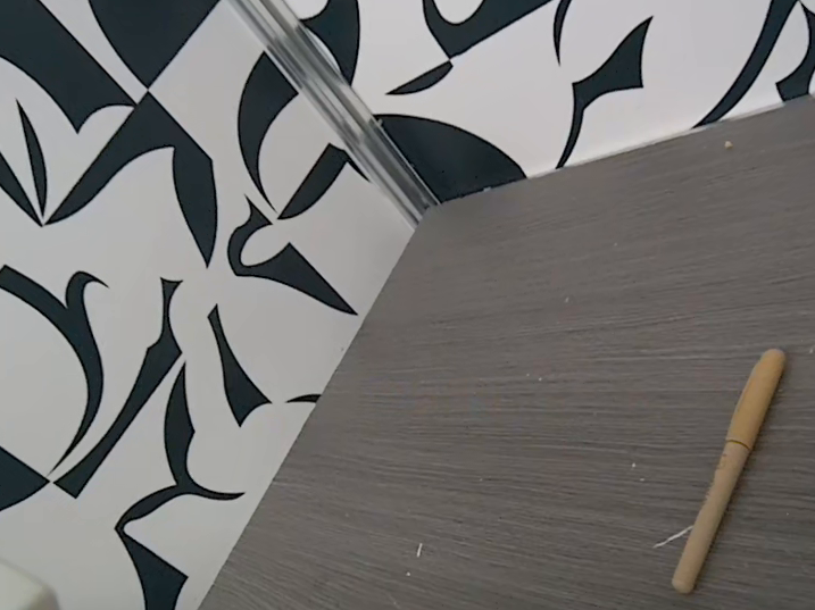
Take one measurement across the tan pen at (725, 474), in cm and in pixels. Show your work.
Real size ≈ 13.9 cm
Edge pixels: (680, 592), (775, 349)
Size in the image = √((775 − 680)² + (592 − 349)²) = 261 px
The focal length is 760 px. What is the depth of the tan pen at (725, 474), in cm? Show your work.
Depth = focal length × real size ÷ size in the image = 760 × 13.9 ÷ 261 = 40.5 cm
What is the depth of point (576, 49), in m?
0.649
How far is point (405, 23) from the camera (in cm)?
72.4
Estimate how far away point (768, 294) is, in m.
0.460
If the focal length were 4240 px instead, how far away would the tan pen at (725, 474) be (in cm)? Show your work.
Depth = focal length × real size ÷ size in the image = 4240 × 13.9 ÷ 261 = 225.8 cm
